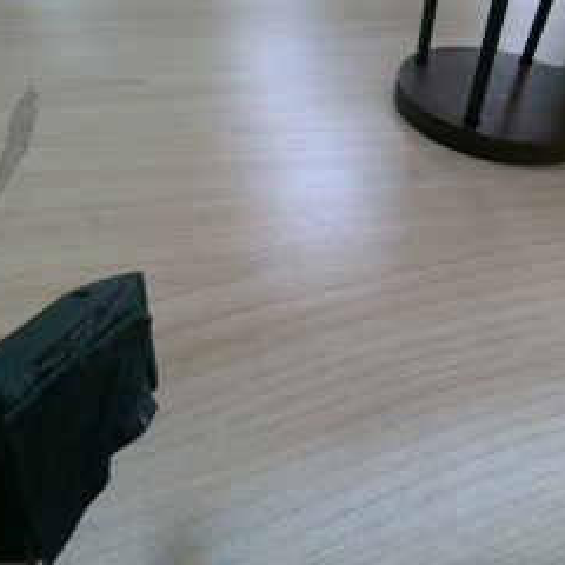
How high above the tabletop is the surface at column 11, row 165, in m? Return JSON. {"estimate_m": 0.000}
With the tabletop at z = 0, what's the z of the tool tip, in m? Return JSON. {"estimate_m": 0.036}
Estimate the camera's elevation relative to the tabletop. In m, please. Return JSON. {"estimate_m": 0.120}
